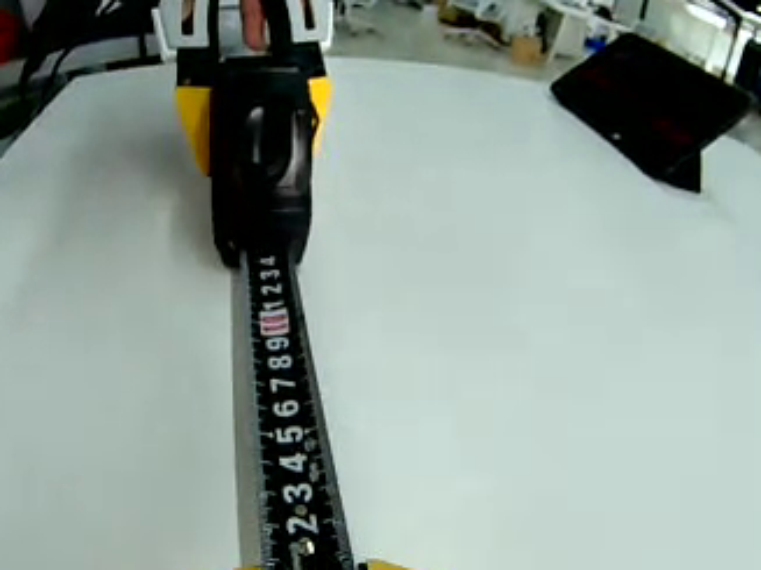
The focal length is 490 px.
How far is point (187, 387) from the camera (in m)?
0.171
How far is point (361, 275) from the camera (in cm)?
23.3
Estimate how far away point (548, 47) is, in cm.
342.3
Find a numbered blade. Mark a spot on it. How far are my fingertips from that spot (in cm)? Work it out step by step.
Where the fingertips would meet: at (330, 544), depth ≈ 12.5 cm
Numbered blade: at (303, 533), depth ≈ 11.7 cm
Ahead = object depth − fingertip depth = 11.7 − 12.5 = -0.8 cm
Right of the fingertips ≈ -0.7 cm
Down from the fingertips ≈ -0.7 cm
Straight-line distance = √(ahead² + right² + down²) = √((-0.8)² + (-0.7)² + (-0.7)²) = 1.3 cm
